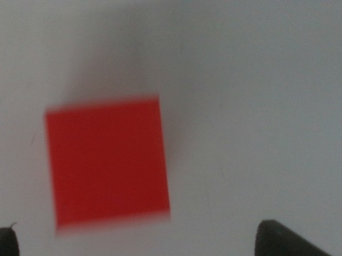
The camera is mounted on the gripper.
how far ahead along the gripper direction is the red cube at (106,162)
Approx. 0.05 m.
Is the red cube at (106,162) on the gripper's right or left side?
Left, judging by the image.
